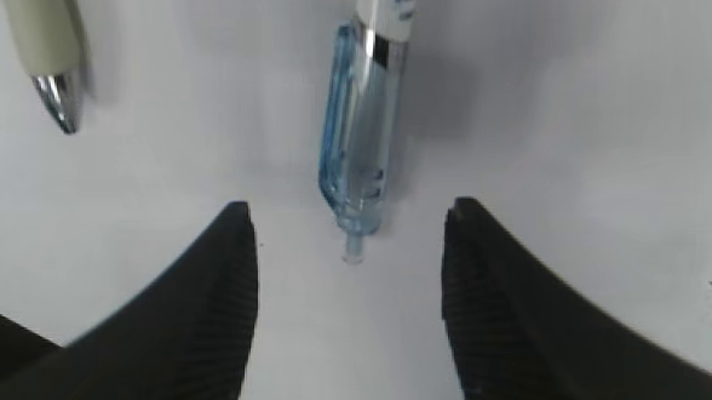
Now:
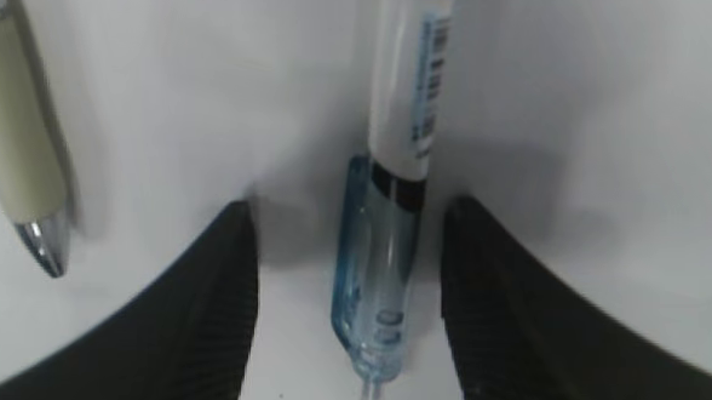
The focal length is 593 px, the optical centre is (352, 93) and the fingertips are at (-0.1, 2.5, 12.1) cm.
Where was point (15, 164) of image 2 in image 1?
[32, 18]
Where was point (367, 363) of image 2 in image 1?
[350, 216]
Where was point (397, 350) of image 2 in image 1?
[378, 205]
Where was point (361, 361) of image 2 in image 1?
[345, 216]
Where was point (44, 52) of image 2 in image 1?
out of view
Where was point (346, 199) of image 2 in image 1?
[334, 66]
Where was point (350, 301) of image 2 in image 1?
[336, 163]
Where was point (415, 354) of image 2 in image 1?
[395, 217]
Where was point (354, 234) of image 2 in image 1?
[341, 99]
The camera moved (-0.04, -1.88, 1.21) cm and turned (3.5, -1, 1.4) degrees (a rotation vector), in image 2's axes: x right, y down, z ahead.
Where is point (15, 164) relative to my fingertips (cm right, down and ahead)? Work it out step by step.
Same point in image 1: (32, 18)
Lens distortion: small
With the camera's turn undone = (32, 18) rotated by (-3.5, 1, -1.4) degrees = (46, 63)
Shift in y = 63 - 164 = -101 px
Pixels from centre = 63 - 93 = -30 px
Depth = (focal length × move down - pixels from centre × move ahead) / shift = (593 × (-1.88) - (-30) × 1.21) / (-101) = (-1114.84 - (-36.3)) / (-101) = -1078.54 / (-101) = 10.7 cm
Right of the camera = (x - centre x) × depth / focal length = (15 - 352) × 10.7 / 593 = -6.1 cm
Down from the camera = (y - centre y) × depth / focal length = (164 - 93) × 10.7 / 593 = 1.3 cm
From the fingertips = (right, down, depth) - fingertips = (-6.1, 1.3, 10.7) - (-0.1, 2.5, 12.1) = (-6.0, -1.2, -1.4) cm
Between the fingers? no
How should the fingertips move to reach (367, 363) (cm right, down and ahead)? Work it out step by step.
Same point in image 1: (350, 216)
Lens distortion: small
With the camera's turn undone = (350, 216) rotated by (-3.5, 1, -1.4) degrees = (364, 254)
Shift in y = 254 - 363 = -109 px
Pixels from centre = 254 - 93 = 161 px
Depth = (focal length × move down - pixels from centre × move ahead) / shift = (593 × (-1.88) - 161 × 1.21) / (-109) = (-1114.84 - 194.81) / (-109) = -1309.65 / (-109) = 12.0 cm
Right of the camera = (x - centre x) × depth / focal length = (367 - 352) × 12.0 / 593 = 0.3 cm
Down from the camera = (y - centre y) × depth / focal length = (363 - 93) × 12.0 / 593 = 5.5 cm
From the fingertips = (right, down, depth) - fingertips = (0.3, 5.5, 12.0) - (-0.1, 2.5, 12.1) = (0.4, 3.0, -0.1) cm
Between the fingers? no
